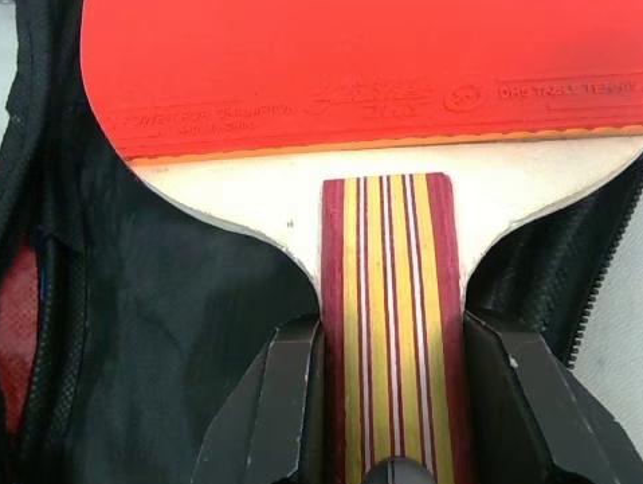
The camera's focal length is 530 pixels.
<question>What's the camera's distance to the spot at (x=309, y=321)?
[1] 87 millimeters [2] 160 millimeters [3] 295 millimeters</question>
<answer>1</answer>
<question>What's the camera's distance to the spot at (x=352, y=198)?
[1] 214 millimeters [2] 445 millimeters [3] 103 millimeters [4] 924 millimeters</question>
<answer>3</answer>
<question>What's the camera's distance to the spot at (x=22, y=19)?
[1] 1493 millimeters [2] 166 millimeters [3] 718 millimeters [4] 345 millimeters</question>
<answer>2</answer>
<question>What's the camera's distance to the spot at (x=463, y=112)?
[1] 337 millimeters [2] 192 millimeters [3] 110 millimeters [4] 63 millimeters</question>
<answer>3</answer>
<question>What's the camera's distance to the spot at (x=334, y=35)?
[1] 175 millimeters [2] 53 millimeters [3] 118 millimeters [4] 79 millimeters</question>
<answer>3</answer>
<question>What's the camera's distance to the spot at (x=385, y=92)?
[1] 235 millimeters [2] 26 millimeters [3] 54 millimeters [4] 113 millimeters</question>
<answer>4</answer>
